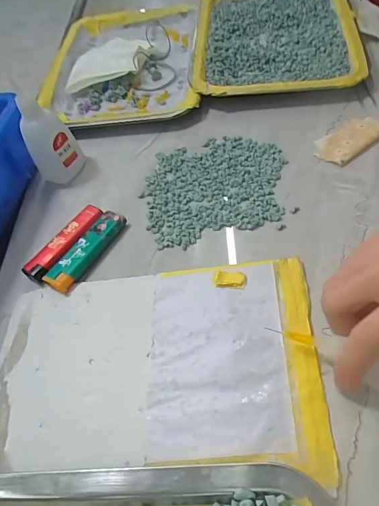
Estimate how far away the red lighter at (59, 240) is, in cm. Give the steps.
Edge pixels: (94, 205), (29, 277)
Real span ≈ 8.1 cm
Span in the image = √((94 − 29)² + (277 − 205)²) = 97 px
Focal length ≈ 390 px
Depth = focal length × real span ÷ span in the image = 390 × 8.1 ÷ 97 = 32.6 cm
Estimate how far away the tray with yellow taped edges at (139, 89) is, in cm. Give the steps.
Edge pixels: (37, 97), (200, 97)
Real span ≈ 19.9 cm
Span in the image = 200 − 37 = 163 px
Depth = focal length × real span ÷ span in the image = 390 × 19.9 ÷ 163 = 47.6 cm
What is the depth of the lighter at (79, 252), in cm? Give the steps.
Edge pixels: (122, 215), (52, 288)
Real span ≈ 8.2 cm
Span in the image = √((122 − 52)² + (288 − 215)²) = 101 px
Depth = focal length × real span ÷ span in the image = 390 × 8.2 ÷ 101 = 31.7 cm
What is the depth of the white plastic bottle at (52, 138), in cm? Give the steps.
Edge pixels: (12, 79), (72, 180)
Real span ≈ 10.4 cm
Span in the image = √((72 − 12)² + (180 − 79)²) = 117 px
Depth = focal length × real span ÷ span in the image = 390 × 10.4 ÷ 117 = 34.7 cm
